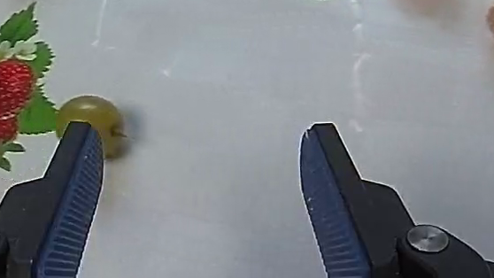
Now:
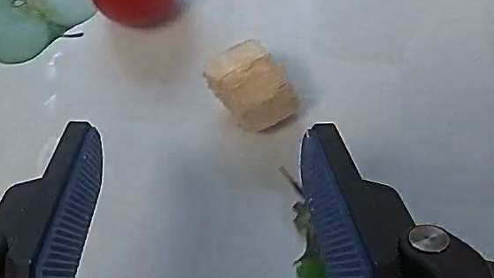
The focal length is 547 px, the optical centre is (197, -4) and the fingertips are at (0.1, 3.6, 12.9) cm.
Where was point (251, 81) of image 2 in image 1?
out of view
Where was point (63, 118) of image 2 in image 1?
[369, 42]
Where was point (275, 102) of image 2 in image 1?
out of view
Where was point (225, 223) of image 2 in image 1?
out of view
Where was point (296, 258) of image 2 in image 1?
out of view
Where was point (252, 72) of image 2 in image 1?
out of view
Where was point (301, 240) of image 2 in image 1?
out of view
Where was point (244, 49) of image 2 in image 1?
out of view
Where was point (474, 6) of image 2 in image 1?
out of view
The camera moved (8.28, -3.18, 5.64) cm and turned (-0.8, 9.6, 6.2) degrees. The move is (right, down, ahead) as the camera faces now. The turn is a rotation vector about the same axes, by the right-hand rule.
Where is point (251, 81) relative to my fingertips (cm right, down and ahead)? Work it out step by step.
Match in image 1: out of view, so can't triangulate
Depth ≈ 15.0 cm
Right of the camera = (x − centre x) × depth / focal length = (251 − 197) × 15.0 / 547 = 1.5 cm
Down from the camera = (y − centre y) × depth / focal length = (81 − (-4)) × 15.0 / 547 = 2.3 cm
From the fingertips = (right, down, depth) − fingertips = (1.5, 2.3, 15.0) − (0.1, 3.6, 12.9) = (1.4, -1.3, 2.1) cm
If I closed now, would that point be between the fingertips? no
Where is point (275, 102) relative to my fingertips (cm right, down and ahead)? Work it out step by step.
Match in image 1: out of view, so can't triangulate
Depth ≈ 15.1 cm
Right of the camera = (x − centre x) × depth / focal length = (275 − 197) × 15.1 / 547 = 2.2 cm
Down from the camera = (y − centre y) × depth / focal length = (102 − (-4)) × 15.1 / 547 = 2.9 cm
From the fingertips = (right, down, depth) − fingertips = (2.2, 2.9, 15.1) − (0.1, 3.6, 12.9) = (2.1, -0.7, 2.2) cm
If I closed now, would that point be between the fingertips? no
